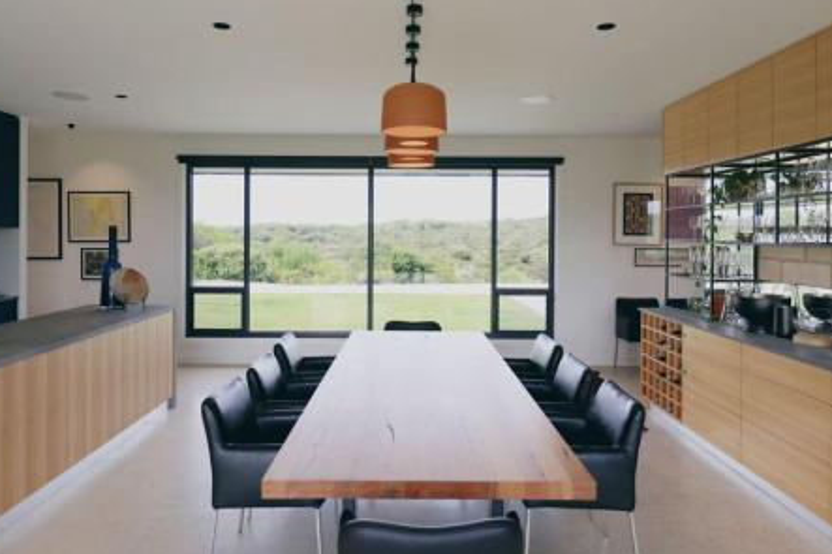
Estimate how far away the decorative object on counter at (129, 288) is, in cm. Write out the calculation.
Opposite edges: (125, 266), (125, 306)
Physical size ≈ 30.7 cm
Apparent size = 306 − 266 = 40 px
Focal length ≈ 600 px
Depth = focal length × physical size ÷ apparent size = 600 × 30.7 ÷ 40 = 460.5 cm
